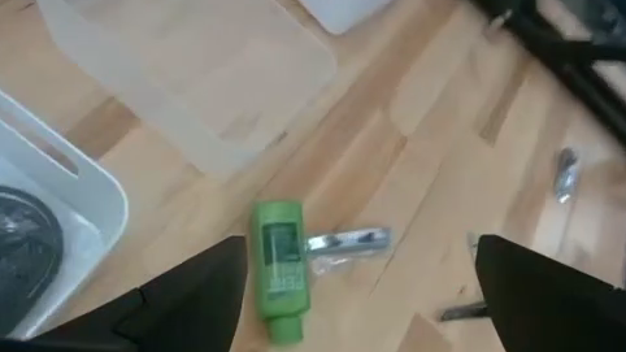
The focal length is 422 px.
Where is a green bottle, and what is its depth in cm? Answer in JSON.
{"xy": [279, 270], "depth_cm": 28.7}
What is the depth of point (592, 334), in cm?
6.8
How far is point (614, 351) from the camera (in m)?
0.06
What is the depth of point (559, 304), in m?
0.07
